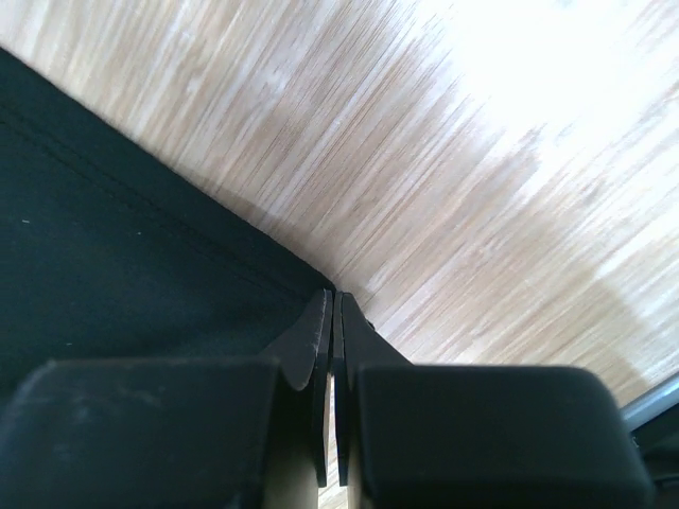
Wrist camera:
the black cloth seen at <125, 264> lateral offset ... left by 8cm
